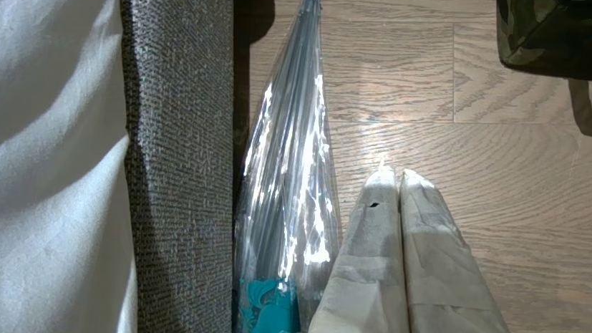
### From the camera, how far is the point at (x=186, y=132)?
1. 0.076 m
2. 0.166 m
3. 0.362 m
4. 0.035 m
3

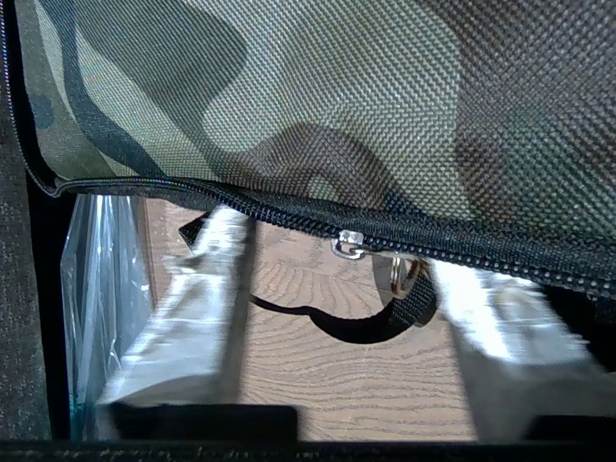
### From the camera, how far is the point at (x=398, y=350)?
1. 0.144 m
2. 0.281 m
2

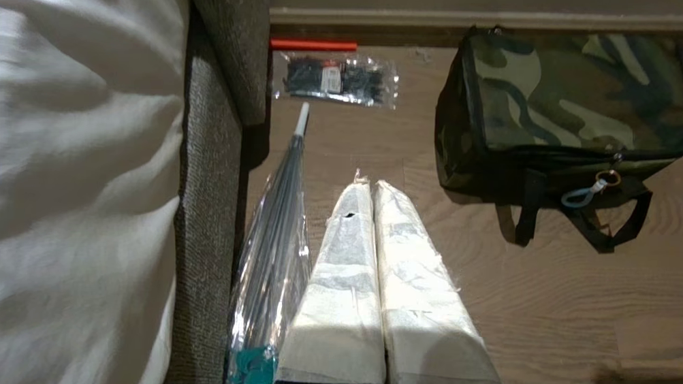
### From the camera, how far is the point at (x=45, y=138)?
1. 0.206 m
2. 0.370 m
1

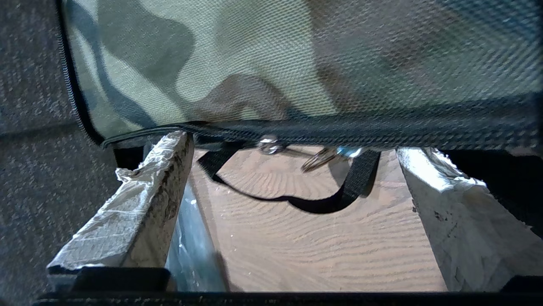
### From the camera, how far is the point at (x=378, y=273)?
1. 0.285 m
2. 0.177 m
1

